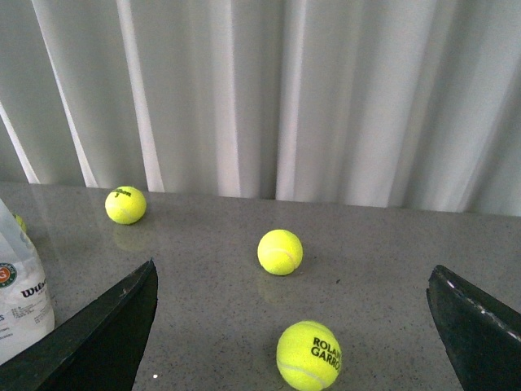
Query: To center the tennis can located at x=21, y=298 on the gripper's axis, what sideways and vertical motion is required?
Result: left 24.0 cm, down 16.9 cm
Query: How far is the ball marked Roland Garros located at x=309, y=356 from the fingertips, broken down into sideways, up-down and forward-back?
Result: right 3.9 cm, down 21.9 cm, forward 11.9 cm
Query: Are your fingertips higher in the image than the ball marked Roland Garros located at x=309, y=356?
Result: yes
